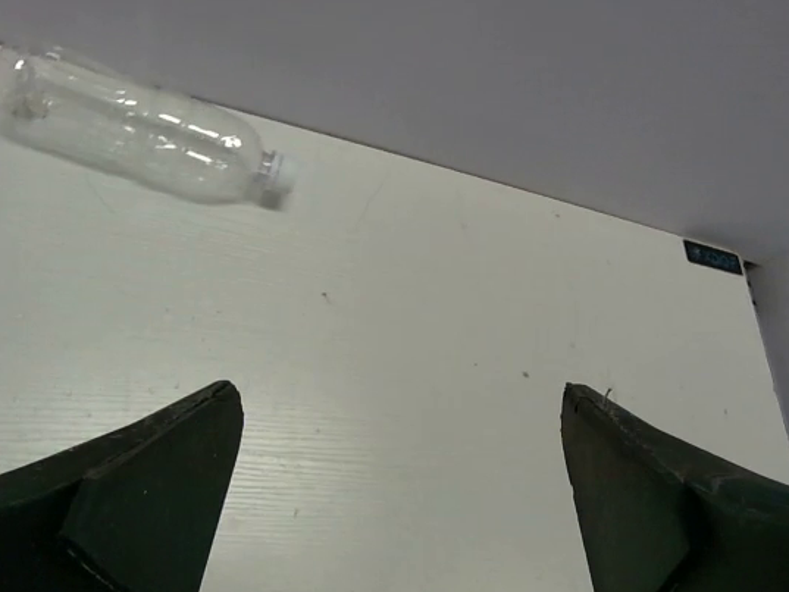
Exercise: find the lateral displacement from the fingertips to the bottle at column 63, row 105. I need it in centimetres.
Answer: Left 27.4 cm
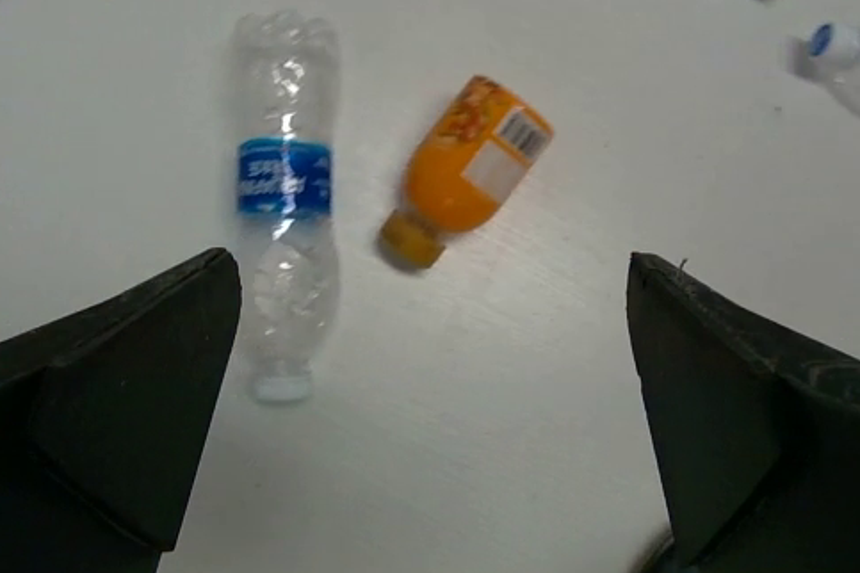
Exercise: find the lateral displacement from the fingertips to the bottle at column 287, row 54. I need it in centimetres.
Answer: Left 9.6 cm
